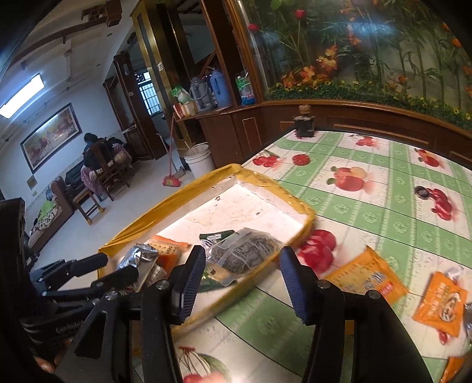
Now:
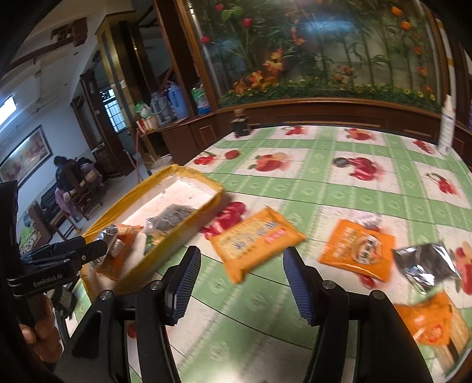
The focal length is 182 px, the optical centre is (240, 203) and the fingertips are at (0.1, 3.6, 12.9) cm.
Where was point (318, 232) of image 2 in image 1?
[413, 282]
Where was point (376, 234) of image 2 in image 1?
[459, 290]
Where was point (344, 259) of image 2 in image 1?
[434, 316]
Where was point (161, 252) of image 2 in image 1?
[228, 299]
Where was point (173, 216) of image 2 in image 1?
[249, 252]
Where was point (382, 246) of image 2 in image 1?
[459, 302]
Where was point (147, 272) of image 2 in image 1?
[202, 319]
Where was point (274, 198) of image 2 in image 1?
[367, 232]
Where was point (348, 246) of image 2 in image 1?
[440, 303]
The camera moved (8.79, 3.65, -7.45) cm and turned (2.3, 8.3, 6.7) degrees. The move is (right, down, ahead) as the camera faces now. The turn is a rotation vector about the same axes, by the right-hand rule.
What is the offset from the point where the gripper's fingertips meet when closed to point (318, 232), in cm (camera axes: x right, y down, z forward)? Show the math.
In image 1: (413, 282)
Lens distortion: too large to triangulate
Depth ≈ 21.9 cm
Right of the camera ≈ 10.0 cm
Down from the camera ≈ 3.7 cm
Offset = (right, down, depth) − fingertips = (10.0, 3.7, 21.9) − (0.1, 3.6, 12.9) = (9.9, 0.1, 9.0) cm
Between the fingers? no
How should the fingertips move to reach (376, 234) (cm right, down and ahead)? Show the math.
In image 1: (459, 290)
Lens distortion: too large to triangulate
Depth ≈ 16.7 cm
Right of the camera ≈ 15.8 cm
Down from the camera ≈ 3.6 cm
Offset = (right, down, depth) − fingertips = (15.8, 3.6, 16.7) − (0.1, 3.6, 12.9) = (15.7, 0.0, 3.8) cm
Between the fingers? no
